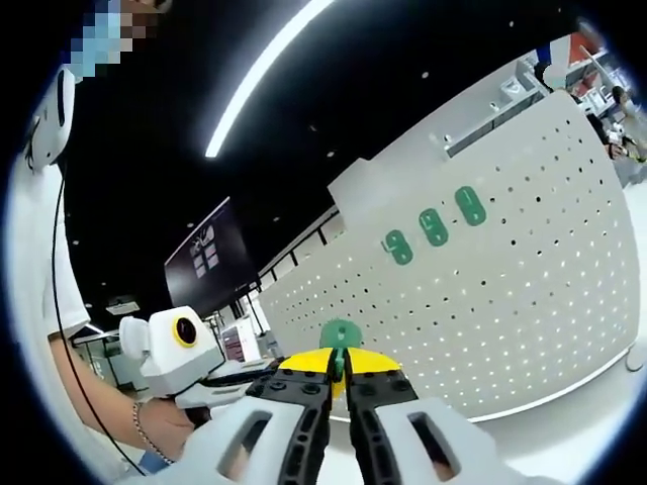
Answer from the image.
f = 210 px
[INFO] distant one of the green hook assembly located at column 340, row 332, pixel column 476, row 364: pixel column 476, row 364
[INFO] pixel column 377, row 234 range from camera: 28.1 centimeters
[INFO] closer: pixel column 336, row 352 or pixel column 319, row 326: pixel column 336, row 352
[INFO] pixel column 496, row 173 camera depth: 17.4 centimeters
